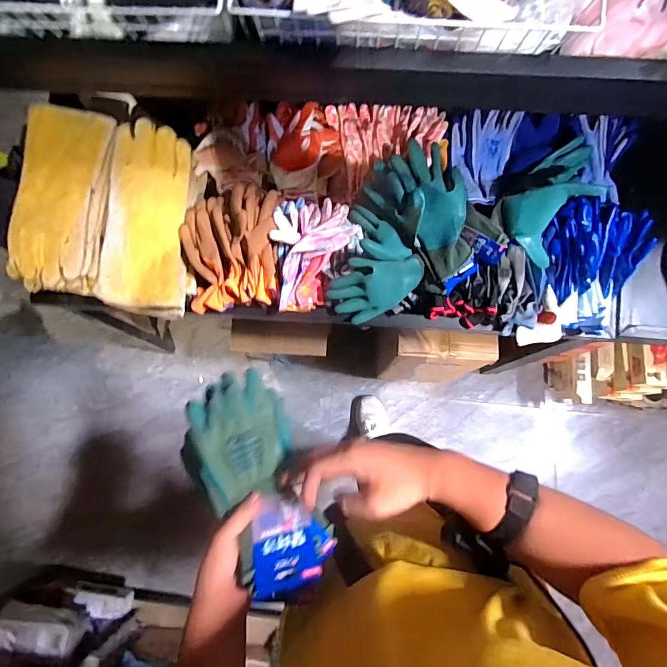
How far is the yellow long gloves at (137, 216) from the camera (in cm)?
75.1
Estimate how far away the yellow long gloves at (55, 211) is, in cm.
74.0
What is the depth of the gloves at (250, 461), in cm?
46.7
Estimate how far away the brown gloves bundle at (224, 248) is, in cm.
76.7
